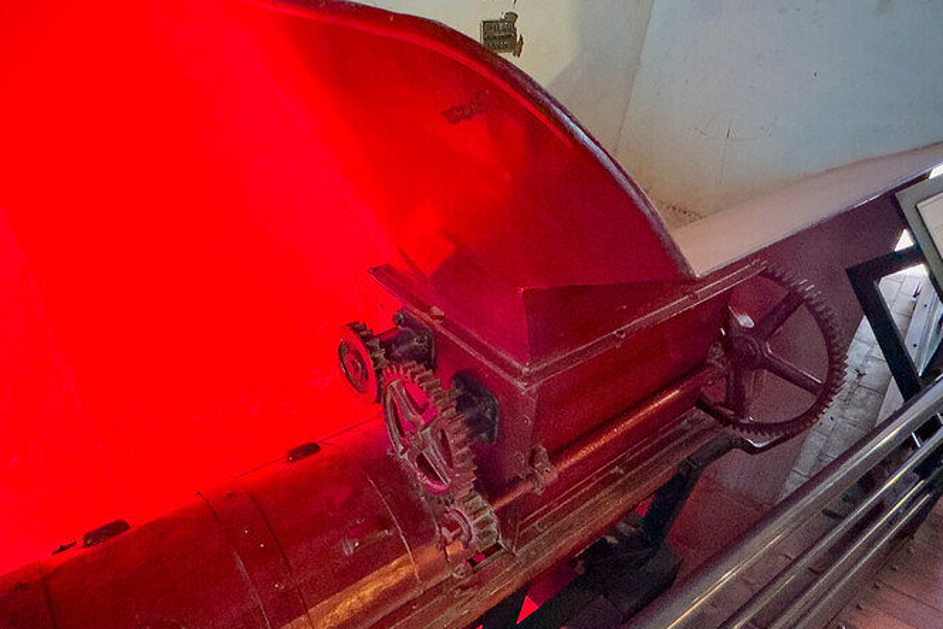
* **the cogwheel seen at (771,362) distance from viewpoint:** 5 ft.
* **distance from the white metal chute seen at (723,77) to the cogwheel seen at (771,362):** 2 ft.
* **camera depth of the white metal chute:** 5 ft.
* **point (604,489) z distance from camera:** 4 ft.
